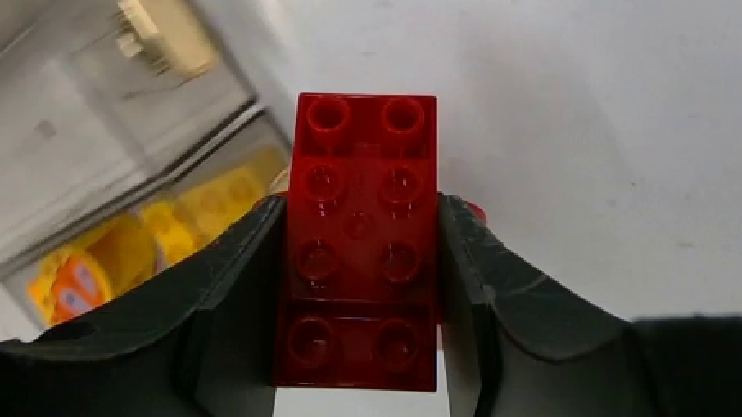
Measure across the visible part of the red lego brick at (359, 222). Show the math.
True size ≈ 5.9 cm
Edges: (355, 386), (363, 95)
Size in the image = √((363 - 355)² + (386 - 95)²) = 291 px
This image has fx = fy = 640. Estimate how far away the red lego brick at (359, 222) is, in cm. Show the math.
Distance from the camera = focal length × true size / size in the image = 640 × 5.9 / 291 = 13.0 cm
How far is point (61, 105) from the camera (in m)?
0.29
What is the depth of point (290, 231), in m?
0.13
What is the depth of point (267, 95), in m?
0.25
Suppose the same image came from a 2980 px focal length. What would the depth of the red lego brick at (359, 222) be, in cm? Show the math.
Distance from the camera = focal length × true size / size in the image = 2980 × 5.9 / 291 = 60.4 cm
